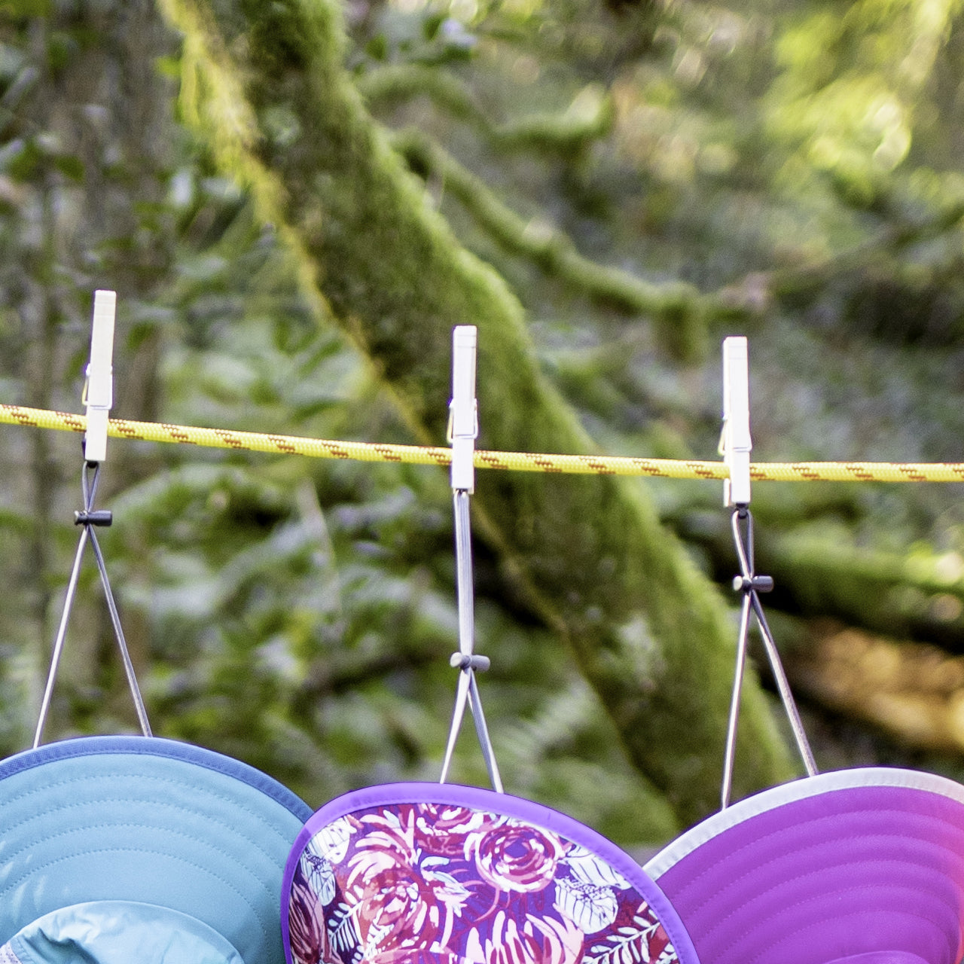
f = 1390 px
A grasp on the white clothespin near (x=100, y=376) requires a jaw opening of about 1 centimetre.
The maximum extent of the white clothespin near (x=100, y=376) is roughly 7 centimetres.
